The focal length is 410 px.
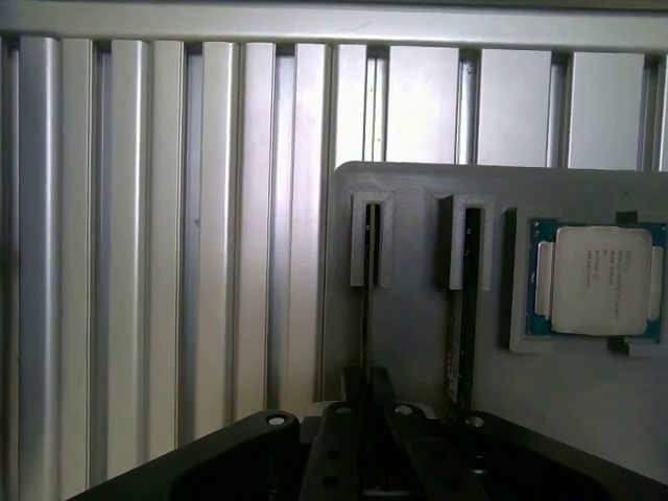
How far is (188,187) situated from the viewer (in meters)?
0.183

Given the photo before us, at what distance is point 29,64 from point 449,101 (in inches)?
7.30

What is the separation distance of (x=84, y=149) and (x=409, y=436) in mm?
179

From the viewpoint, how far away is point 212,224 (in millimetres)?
182

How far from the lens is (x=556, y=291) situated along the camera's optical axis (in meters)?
0.157

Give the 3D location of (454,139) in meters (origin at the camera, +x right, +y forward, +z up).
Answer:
(0.053, 0.178, 0.050)

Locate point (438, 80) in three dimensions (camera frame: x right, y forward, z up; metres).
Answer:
(0.046, 0.177, 0.076)

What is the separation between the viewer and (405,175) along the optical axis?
0.170m

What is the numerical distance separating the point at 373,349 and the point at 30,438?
6.34 inches

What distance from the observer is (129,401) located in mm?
183

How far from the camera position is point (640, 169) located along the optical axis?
0.592 ft

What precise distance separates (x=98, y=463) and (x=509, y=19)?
27.0 cm

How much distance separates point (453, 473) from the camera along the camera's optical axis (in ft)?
0.251

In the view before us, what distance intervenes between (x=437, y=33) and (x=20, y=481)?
27.4 centimetres

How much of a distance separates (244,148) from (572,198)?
0.462 feet

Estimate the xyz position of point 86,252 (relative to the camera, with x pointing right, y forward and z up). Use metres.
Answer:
(-0.111, 0.183, 0.001)

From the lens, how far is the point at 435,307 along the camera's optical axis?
17.2 cm

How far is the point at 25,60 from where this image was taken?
0.590 feet
